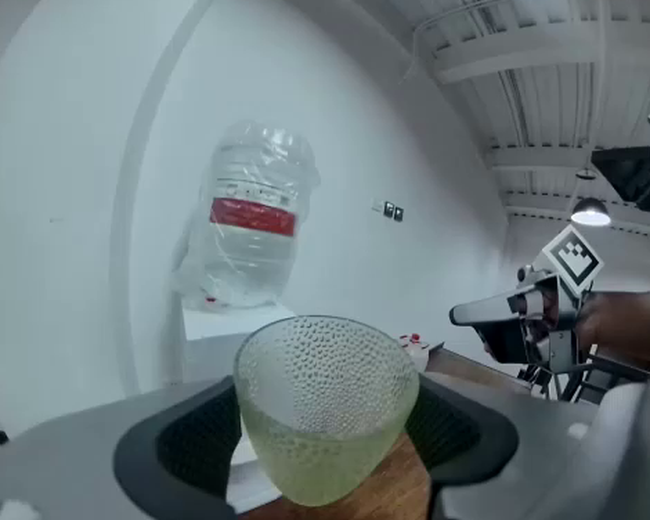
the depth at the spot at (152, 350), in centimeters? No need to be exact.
62 centimeters, roughly.

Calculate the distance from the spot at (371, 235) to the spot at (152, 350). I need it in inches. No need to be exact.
The distance is about 50 inches.

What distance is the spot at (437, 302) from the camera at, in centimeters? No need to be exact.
Roughly 202 centimeters.

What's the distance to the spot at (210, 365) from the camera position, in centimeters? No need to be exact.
That's 37 centimeters.

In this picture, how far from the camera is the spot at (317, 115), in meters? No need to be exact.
Looks like 0.93 meters.

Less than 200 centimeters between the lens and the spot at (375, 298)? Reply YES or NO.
YES.

